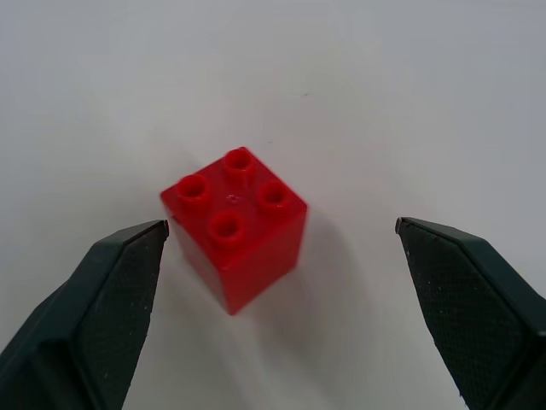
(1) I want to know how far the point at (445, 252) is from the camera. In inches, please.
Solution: 3.0 in.
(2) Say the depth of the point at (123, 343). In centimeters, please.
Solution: It's roughly 6.9 cm from the lens.
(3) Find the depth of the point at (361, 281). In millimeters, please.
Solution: Roughly 126 mm from the viewpoint.
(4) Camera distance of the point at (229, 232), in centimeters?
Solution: Roughly 10.2 cm.
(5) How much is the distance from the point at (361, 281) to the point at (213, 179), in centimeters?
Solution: roughly 6.6 cm
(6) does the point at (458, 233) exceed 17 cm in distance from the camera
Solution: no
